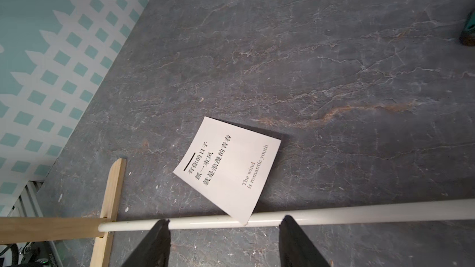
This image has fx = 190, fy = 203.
(1) is the wooden post at (111, 199) more right than the gripper fingers
Write 1 for yes and 0 for no.
Solution: 0
(2) What is the depth gap between the gripper fingertips and the wooden post at (111, 199), along the approach direction only?
Solution: about 18.7 centimetres
